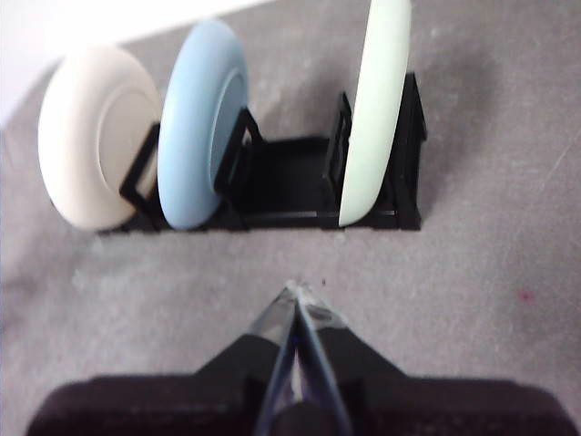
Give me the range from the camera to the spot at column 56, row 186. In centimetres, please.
~37.9 centimetres
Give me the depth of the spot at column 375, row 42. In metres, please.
~0.230 metres
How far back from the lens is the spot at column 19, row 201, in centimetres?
~65.5 centimetres
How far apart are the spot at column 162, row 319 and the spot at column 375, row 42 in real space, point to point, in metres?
~0.328 metres
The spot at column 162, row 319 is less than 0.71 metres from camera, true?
yep
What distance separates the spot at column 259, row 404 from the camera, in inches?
~2.8 inches
